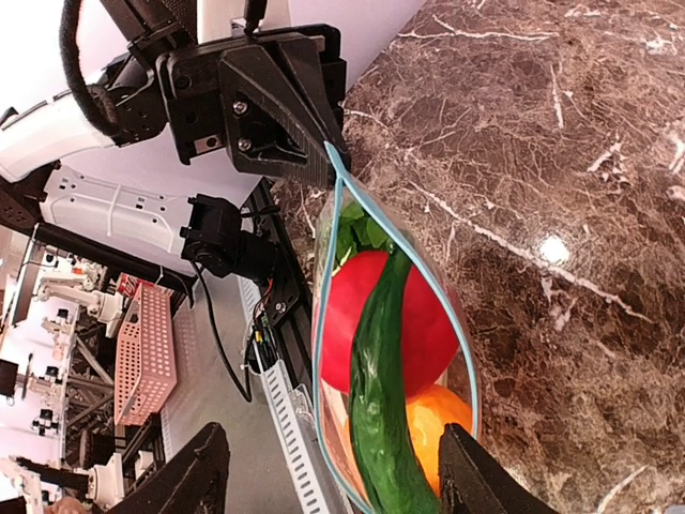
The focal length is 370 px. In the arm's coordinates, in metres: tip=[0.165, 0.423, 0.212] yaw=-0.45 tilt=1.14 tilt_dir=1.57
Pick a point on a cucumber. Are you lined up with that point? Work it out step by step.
Cucumber: pixel (398, 489)
Going straight down, the gripper lands at: (526, 426)
Error right in the image ≈ -0.012 m
Error up in the image ≈ -0.020 m
Image right, in the arm's axes = (cos(yaw), sin(yaw)) = (cos(-0.45), sin(-0.45)) = (0.900, -0.435)
Image up, in the arm's axes = (-sin(yaw), cos(yaw)) = (0.435, 0.900)
Move = error right × image right + error up × image up = -0.012 × (0.900, -0.435) + (-0.020) × (0.435, 0.900) = (-0.019, -0.013) m
Goal = tip + move = (0.165, 0.423) + (-0.019, -0.013) = (0.146, 0.410) m
Length of the move = √((-0.019)² + (-0.013)²) = 0.023 m
Lined up (within 0.02 m)? 0.023 ≥ 0.02, so no
